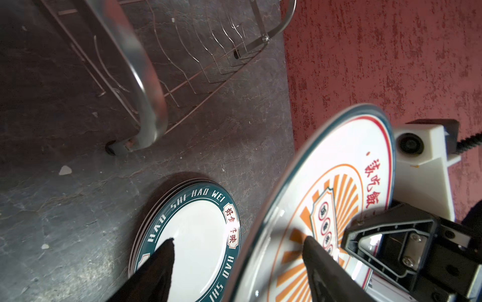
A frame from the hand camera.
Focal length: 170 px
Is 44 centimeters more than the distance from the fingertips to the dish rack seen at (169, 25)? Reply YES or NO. YES.
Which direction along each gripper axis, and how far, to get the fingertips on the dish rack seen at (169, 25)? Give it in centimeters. 10.7 centimeters to the left, 13.0 centimeters up and 25.1 centimeters forward.
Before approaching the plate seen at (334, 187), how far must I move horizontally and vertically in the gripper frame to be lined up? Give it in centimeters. 5.9 centimeters to the right and 2.1 centimeters up.
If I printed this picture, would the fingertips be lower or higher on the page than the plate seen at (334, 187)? Lower.
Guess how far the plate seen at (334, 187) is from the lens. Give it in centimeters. 10.6 centimeters.
